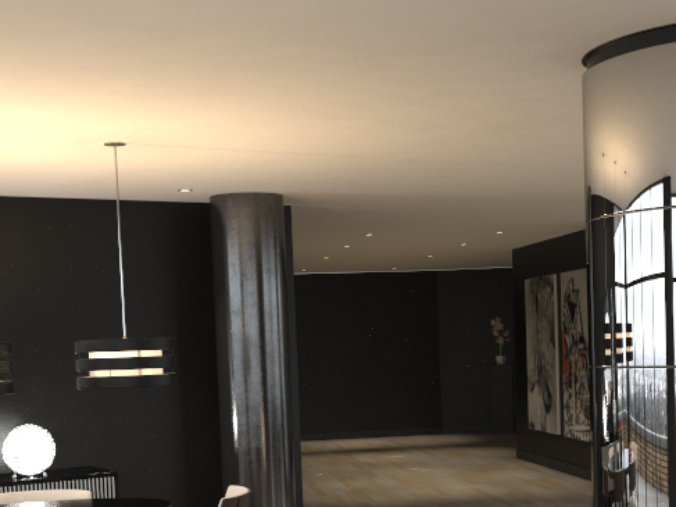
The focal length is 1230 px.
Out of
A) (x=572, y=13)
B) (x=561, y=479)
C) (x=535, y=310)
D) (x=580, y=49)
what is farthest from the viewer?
(x=535, y=310)

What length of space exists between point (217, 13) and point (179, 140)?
2.60m

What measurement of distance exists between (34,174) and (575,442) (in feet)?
25.4

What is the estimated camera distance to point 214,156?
741 cm

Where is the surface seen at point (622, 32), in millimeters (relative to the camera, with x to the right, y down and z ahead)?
(1066, -816, 4695)

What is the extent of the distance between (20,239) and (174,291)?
122 cm

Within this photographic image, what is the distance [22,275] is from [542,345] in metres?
7.48

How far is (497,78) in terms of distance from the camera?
5448 millimetres

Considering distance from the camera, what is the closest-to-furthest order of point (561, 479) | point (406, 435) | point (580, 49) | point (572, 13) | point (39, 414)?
point (572, 13) → point (580, 49) → point (39, 414) → point (561, 479) → point (406, 435)

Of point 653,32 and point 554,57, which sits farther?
point 554,57

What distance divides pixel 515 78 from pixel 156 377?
8.22ft

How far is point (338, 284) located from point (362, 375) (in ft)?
5.12

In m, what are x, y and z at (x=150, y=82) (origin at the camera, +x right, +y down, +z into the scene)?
(-0.78, -0.70, 5.34)

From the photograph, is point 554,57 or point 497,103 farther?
point 497,103

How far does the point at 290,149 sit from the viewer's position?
23.7 ft

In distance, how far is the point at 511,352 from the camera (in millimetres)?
20215

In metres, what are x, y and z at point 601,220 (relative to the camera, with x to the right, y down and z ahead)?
(1.04, -0.13, 4.85)

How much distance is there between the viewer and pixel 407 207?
34.7 feet

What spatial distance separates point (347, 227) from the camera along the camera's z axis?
1221 cm

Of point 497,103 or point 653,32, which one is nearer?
point 653,32

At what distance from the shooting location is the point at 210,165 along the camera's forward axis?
7801 millimetres

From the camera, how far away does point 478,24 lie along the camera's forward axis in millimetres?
4518

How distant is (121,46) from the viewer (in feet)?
15.4
